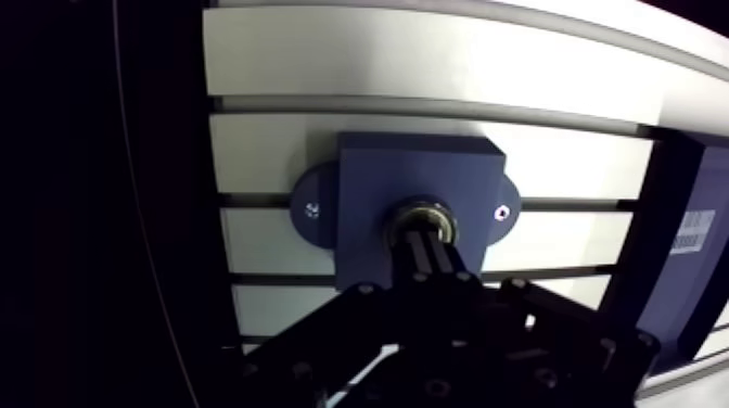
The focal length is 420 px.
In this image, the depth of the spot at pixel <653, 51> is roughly 18.5 cm.
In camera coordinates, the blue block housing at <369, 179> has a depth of 17.8 cm.
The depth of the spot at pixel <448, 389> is 8.0 cm.
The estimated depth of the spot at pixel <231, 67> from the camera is 17.6 cm.
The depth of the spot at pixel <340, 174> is 17.6 cm.
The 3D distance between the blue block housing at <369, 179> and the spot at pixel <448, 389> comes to 11.1 cm.
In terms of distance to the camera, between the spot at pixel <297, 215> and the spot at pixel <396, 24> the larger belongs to the spot at pixel <297, 215>.
